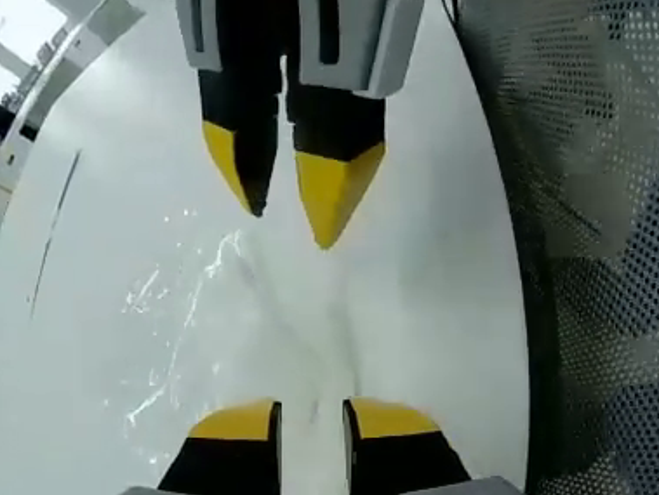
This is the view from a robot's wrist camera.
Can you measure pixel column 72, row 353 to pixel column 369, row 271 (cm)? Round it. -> 34
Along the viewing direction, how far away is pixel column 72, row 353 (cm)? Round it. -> 32
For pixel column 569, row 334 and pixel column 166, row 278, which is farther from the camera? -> pixel column 166, row 278
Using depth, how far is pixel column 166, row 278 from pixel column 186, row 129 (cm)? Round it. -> 16
